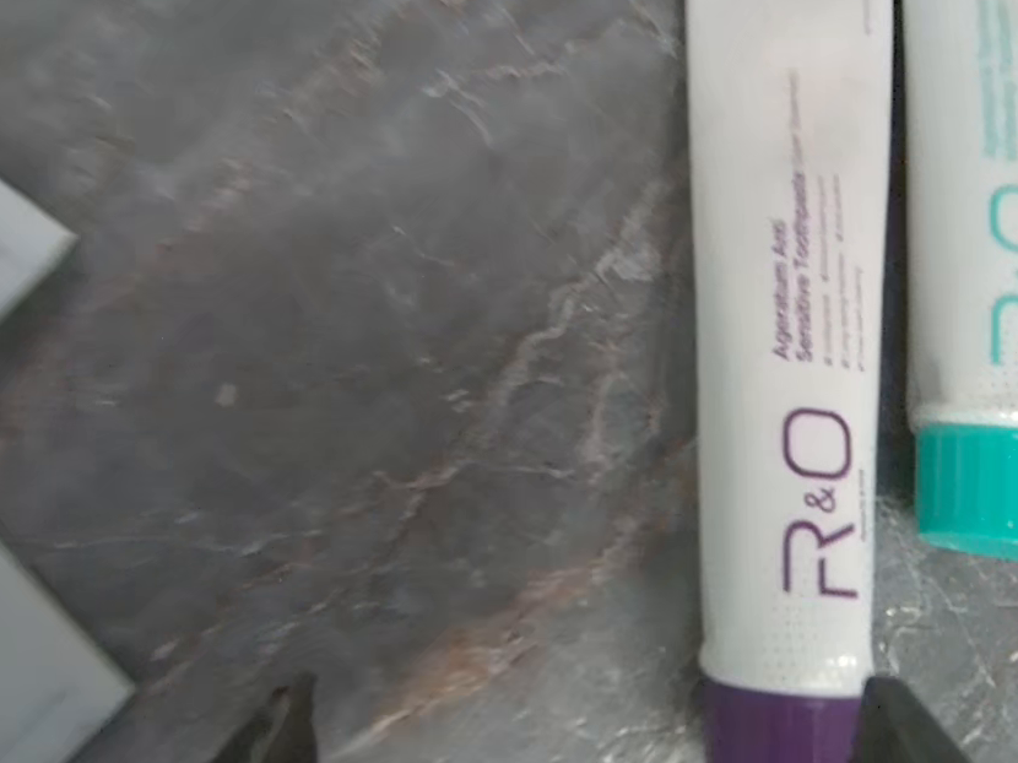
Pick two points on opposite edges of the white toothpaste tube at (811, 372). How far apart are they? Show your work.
Actual size ~ 3.1 cm
Edges: (698, 372), (877, 372)
Size in pixels = 877 - 698 = 179 px
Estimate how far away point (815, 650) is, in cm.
13.2
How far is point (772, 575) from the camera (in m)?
0.14
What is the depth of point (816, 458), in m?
0.14
